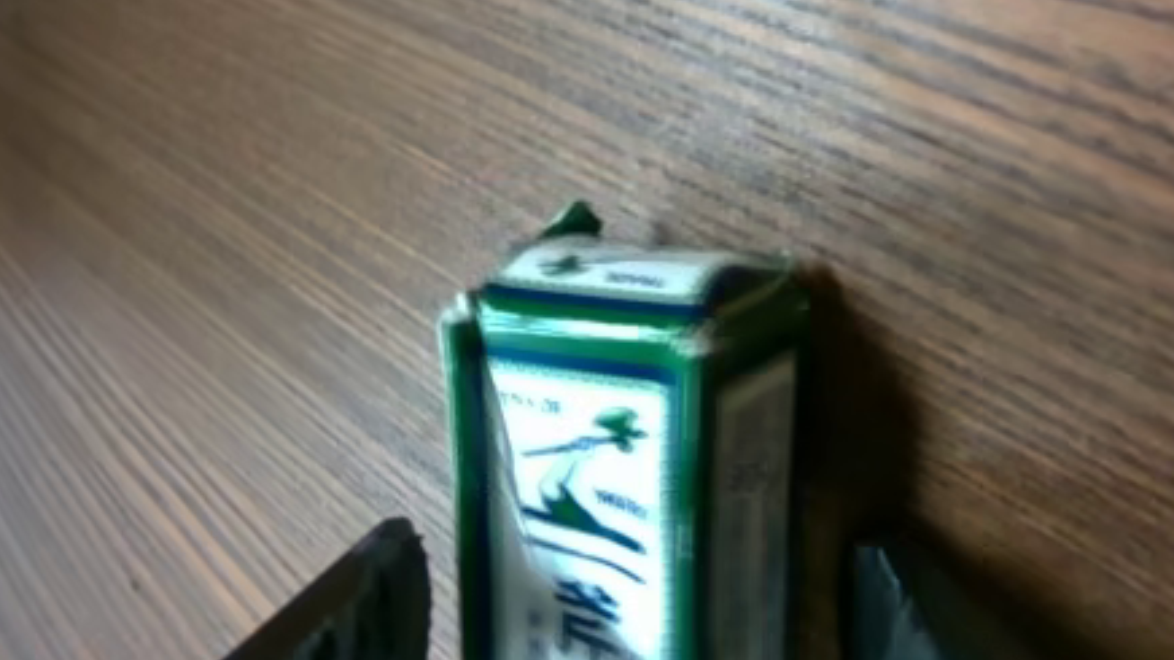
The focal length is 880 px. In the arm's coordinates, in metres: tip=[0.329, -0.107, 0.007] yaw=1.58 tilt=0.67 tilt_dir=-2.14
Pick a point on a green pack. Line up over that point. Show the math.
Green pack: at (623, 346)
Spot straight below the gripper: (630, 567)
Offset right in the image ≈ 0.005 m
Offset up in the image ≈ 0.027 m
Image right, in the arm's axes = (cos(yaw), sin(yaw)) = (cos(1.58), sin(1.58)) = (-0.009, 1.000)
Image up, in the arm's axes = (-sin(yaw), cos(yaw)) = (-1.000, -0.009)
Move = offset right * image right + offset up * image up = 0.005 * (-0.009, 1.000) + 0.027 * (-1.000, -0.009) = (-0.027, 0.005) m
Goal = tip + move = (0.329, -0.107) + (-0.027, 0.005) = (0.302, -0.102) m
Distance to move = sqrt((-0.027)^2 + 0.005^2) = 0.027 m
Lined up to begin with (within 0.02 m)? 0.027 >= 0.02, so no
